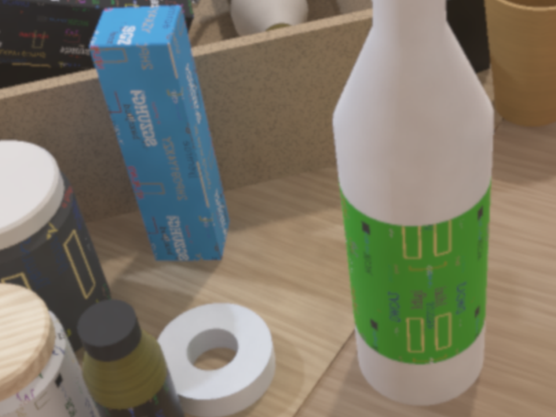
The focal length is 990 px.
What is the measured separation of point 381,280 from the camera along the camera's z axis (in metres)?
0.504

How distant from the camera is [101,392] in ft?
1.662

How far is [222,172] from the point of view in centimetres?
70.8

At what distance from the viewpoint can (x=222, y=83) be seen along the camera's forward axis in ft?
2.151

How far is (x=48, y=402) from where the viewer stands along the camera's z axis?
0.516m

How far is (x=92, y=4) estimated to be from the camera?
0.655 m

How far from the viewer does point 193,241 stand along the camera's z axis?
65.9 cm

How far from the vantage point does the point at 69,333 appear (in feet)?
2.001
